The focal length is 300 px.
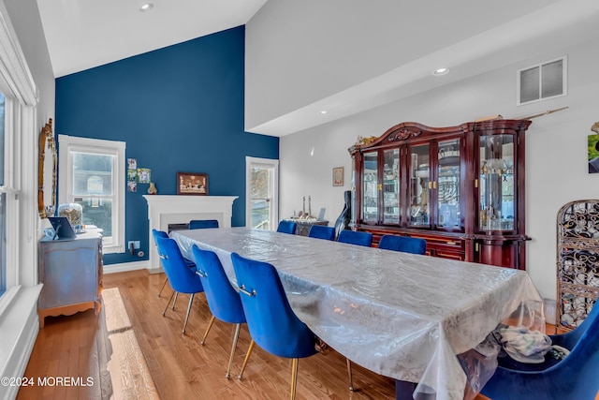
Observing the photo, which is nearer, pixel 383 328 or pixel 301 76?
pixel 383 328

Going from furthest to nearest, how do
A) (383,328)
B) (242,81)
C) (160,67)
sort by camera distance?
(242,81) → (160,67) → (383,328)

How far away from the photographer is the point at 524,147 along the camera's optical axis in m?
3.00

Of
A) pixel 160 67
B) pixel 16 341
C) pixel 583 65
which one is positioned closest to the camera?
pixel 16 341

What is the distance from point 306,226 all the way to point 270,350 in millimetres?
3697

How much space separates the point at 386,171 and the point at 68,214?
3.80 m

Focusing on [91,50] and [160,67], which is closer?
[91,50]

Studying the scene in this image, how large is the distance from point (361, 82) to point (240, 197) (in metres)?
3.44

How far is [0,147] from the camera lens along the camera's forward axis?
2197 millimetres

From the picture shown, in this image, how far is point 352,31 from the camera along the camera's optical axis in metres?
3.69

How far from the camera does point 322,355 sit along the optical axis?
227 cm

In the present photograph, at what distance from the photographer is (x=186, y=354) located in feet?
7.40

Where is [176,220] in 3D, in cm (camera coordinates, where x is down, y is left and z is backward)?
(36, 217, -523)

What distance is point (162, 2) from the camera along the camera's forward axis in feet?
11.4

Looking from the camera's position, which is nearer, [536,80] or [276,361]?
[276,361]

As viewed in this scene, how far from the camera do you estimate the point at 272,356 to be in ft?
7.38

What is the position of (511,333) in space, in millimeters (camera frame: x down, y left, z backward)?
(623, -994, -1395)

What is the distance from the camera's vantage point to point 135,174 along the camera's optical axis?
4.84m

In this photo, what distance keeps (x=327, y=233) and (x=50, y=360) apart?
102 inches

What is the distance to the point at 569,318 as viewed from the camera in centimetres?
258

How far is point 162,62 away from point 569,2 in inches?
207

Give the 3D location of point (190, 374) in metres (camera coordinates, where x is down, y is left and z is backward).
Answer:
(1.17, 0.73, -2.00)

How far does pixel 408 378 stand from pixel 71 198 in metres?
5.02
